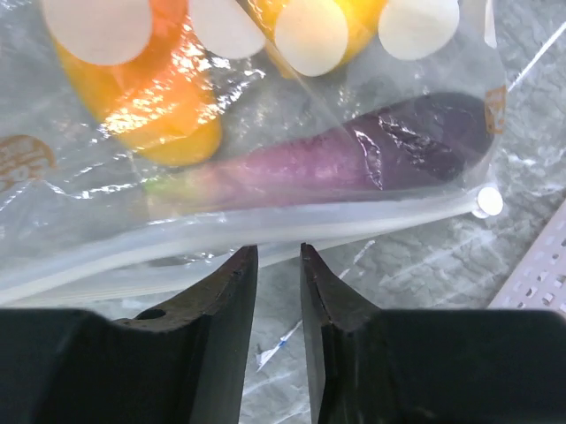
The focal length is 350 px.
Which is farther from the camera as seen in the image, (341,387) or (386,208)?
(386,208)

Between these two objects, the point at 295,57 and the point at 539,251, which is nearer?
the point at 295,57

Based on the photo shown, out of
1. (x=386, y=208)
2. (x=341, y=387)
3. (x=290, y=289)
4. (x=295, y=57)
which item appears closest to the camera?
(x=341, y=387)

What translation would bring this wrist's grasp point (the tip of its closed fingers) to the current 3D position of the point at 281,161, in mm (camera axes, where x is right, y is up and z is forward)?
(1, 43, 24)

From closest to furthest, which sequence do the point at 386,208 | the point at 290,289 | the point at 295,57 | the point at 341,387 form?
1. the point at 341,387
2. the point at 295,57
3. the point at 386,208
4. the point at 290,289

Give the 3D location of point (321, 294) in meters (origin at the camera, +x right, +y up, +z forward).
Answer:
(0.008, -0.022, 0.090)

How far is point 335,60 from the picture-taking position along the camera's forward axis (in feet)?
0.47

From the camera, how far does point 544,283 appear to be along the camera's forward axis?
22.2cm

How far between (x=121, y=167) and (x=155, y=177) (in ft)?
0.06

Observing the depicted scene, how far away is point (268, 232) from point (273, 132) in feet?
0.17

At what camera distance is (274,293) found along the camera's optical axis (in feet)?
0.67

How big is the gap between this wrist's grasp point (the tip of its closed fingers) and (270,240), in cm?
3.8

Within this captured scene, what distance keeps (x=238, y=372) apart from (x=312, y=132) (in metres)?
0.11

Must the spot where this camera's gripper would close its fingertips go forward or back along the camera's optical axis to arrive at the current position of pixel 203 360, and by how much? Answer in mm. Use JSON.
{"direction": "back", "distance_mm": 83}

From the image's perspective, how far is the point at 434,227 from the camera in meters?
0.21

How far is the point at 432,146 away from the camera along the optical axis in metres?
0.16

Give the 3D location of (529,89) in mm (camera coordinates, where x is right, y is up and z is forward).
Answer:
(141, 71, 203)

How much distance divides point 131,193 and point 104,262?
3.9 cm

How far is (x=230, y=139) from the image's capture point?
0.18m

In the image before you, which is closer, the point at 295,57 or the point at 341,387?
the point at 341,387

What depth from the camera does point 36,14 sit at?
171mm

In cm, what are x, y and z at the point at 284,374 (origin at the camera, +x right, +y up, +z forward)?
(-0.3, -10.2, 21.4)

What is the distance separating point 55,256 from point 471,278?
24.2 cm

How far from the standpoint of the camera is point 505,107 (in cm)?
20.2

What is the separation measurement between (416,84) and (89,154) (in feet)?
0.55

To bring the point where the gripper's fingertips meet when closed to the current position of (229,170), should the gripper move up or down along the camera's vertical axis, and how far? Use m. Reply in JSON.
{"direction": "up", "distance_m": 0.039}

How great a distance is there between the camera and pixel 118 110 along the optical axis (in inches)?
5.58
